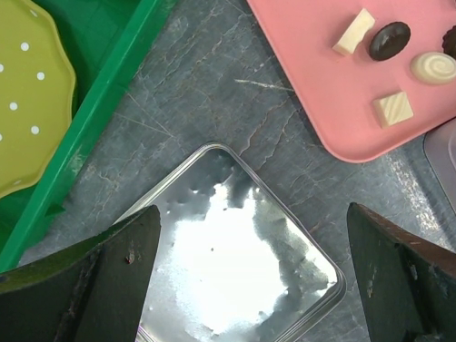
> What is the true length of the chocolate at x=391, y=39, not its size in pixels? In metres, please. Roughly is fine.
Best guess, 0.04 m.
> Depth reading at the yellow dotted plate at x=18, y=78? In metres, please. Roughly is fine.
About 0.31 m from the camera.
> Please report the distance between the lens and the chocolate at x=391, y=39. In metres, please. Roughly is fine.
The camera is 0.29 m from the chocolate at x=391, y=39.
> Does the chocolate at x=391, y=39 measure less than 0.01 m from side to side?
No
